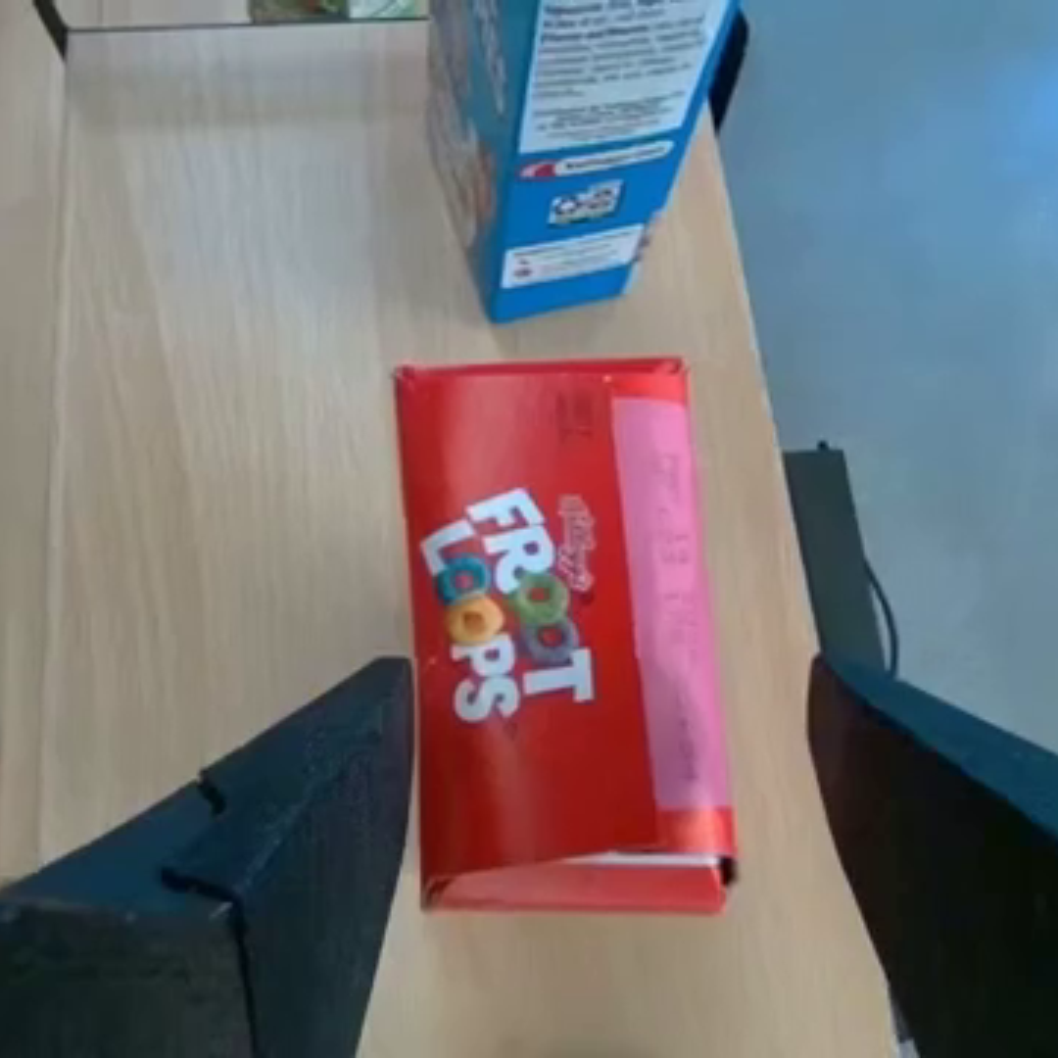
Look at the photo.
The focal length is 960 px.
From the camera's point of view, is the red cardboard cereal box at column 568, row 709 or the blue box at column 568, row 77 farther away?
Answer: The blue box
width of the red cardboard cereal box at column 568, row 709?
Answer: Around 0.038 meters
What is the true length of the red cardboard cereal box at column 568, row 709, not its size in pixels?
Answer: Around 0.070 meters
